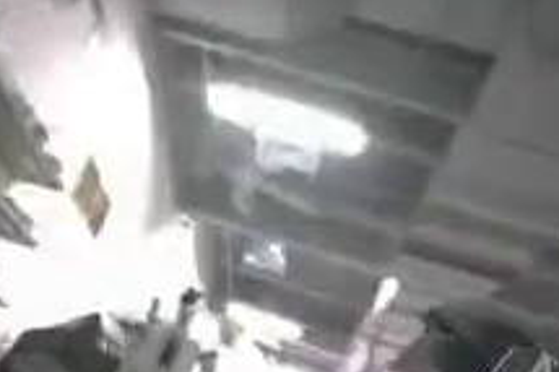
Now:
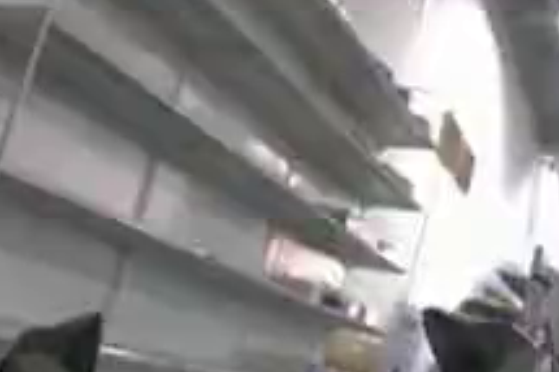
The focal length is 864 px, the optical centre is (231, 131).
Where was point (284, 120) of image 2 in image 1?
out of view
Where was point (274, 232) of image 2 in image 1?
out of view
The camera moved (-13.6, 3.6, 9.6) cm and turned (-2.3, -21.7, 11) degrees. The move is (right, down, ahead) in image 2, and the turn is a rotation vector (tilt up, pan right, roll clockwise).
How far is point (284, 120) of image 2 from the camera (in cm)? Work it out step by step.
Same point in image 1: out of view, so can't triangulate
Estimated depth ≈ 316.1 cm
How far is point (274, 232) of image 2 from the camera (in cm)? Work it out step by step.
Same point in image 1: out of view, so can't triangulate
Estimated depth ≈ 356.8 cm
